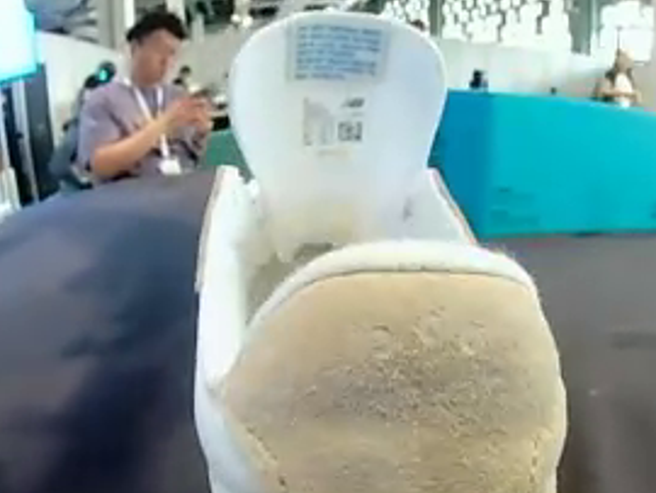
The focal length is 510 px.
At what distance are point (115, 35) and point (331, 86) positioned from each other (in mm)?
6173

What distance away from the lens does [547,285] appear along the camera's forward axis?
355 mm

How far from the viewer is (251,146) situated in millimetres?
175

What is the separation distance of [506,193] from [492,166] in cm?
3.1

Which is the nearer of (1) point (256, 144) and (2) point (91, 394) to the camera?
(1) point (256, 144)

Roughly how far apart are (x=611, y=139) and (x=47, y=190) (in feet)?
16.434

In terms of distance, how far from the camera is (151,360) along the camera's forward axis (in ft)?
0.921

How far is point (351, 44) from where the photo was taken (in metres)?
0.167

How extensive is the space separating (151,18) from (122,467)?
1824 millimetres

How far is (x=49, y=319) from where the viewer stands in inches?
13.88

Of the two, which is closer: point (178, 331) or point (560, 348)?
point (560, 348)

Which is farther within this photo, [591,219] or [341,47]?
[591,219]

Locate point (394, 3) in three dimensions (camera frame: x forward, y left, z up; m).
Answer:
(7.496, -0.957, 3.947)

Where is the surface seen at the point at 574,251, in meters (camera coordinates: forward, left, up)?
(0.428, -0.221, 0.004)

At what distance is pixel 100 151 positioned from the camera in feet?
5.132

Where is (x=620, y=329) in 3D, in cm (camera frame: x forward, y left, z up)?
(28.8, -18.7, -4.5)

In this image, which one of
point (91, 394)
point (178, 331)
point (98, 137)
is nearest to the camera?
point (91, 394)

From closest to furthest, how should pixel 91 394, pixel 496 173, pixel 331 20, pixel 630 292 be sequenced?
1. pixel 331 20
2. pixel 91 394
3. pixel 630 292
4. pixel 496 173

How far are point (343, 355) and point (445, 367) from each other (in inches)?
0.50

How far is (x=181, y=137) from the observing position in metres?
1.761

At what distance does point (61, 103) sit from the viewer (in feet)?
15.866

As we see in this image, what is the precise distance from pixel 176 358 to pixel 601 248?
38.6 cm

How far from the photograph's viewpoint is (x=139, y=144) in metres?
1.591
